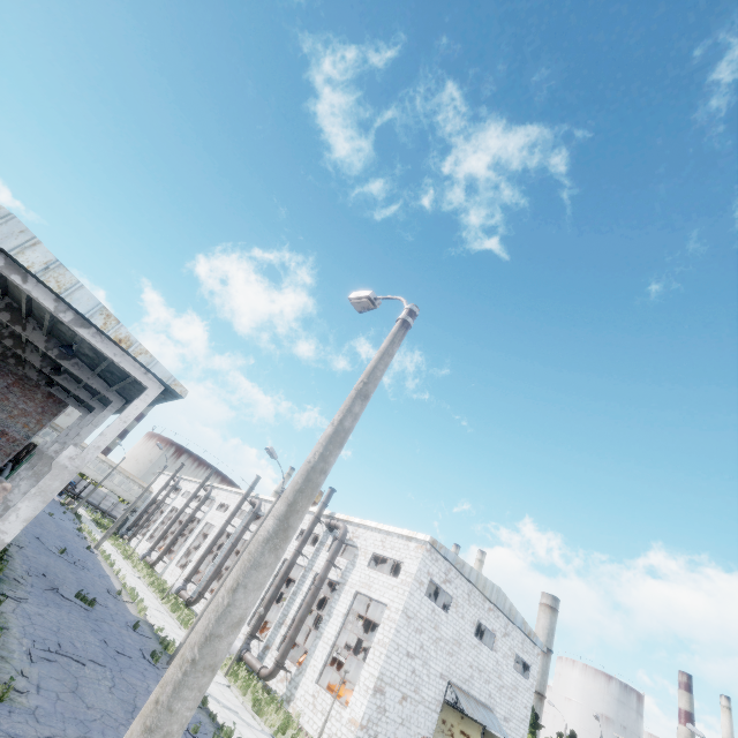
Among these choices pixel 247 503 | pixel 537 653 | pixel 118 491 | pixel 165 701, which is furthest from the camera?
pixel 118 491

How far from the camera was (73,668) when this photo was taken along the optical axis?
11.4 metres

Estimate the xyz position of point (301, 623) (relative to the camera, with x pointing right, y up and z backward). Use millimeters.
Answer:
(-4296, -16193, -23500)

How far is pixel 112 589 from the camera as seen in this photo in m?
23.1

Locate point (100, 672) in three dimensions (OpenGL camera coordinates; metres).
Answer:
(-8.85, -10.04, -12.19)

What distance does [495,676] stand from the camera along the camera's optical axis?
86.5ft

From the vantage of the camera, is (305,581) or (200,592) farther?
(200,592)

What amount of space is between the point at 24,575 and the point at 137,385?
10030 mm

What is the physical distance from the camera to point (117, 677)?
12555 mm

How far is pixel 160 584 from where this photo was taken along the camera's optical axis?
35781 mm

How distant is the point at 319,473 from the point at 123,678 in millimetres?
14827

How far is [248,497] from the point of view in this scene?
41.6m

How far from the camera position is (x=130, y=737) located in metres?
3.07

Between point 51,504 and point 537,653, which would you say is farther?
point 51,504

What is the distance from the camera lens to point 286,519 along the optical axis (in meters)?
4.13

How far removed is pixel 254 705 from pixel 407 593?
30.2 feet

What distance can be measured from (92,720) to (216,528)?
34.0 meters

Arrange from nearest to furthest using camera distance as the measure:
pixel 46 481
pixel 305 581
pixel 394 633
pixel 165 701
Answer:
pixel 165 701
pixel 46 481
pixel 394 633
pixel 305 581

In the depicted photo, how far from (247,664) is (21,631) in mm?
16246

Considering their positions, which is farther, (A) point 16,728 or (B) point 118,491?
(B) point 118,491

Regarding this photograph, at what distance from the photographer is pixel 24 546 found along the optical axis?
816 inches

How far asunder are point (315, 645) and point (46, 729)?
17.8 m

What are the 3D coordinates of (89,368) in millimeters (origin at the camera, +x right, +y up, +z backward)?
(-13605, 28, -17953)
